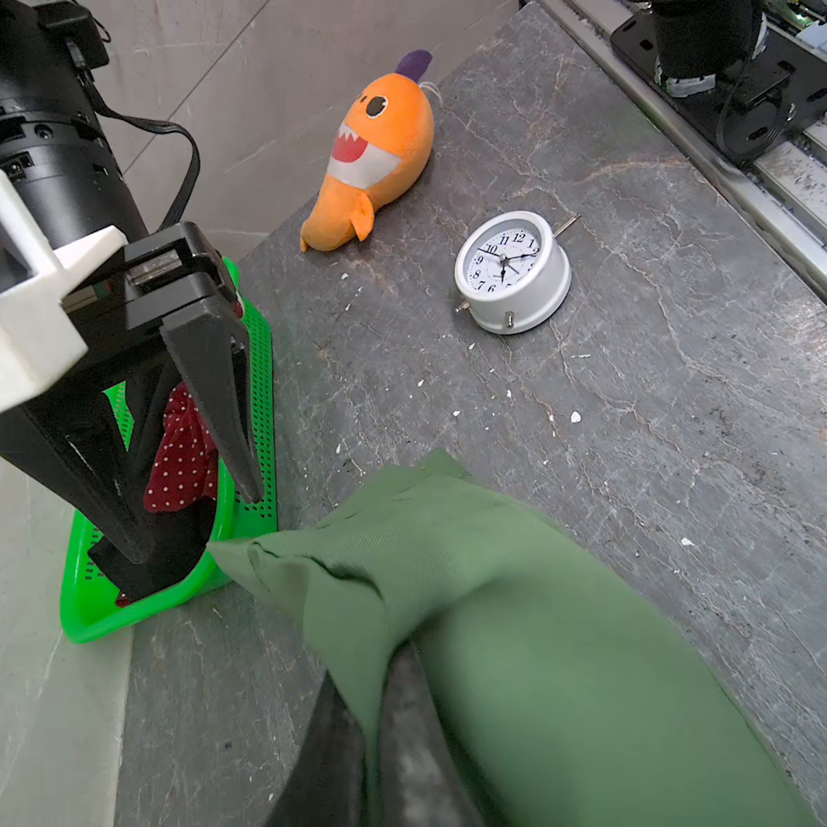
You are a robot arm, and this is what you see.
Prompt: width check, the orange plush fish seen at (382, 145) vs 50 millimeters: is it wider
Answer yes or no.
Response: Yes

Prompt: Work out how far the orange plush fish seen at (382, 145) is from the camera's viewpoint.
Response: Around 475 millimeters

Prompt: How far away does the green basket seen at (83, 627) sit from the point where this was shot?
Response: Around 455 millimeters

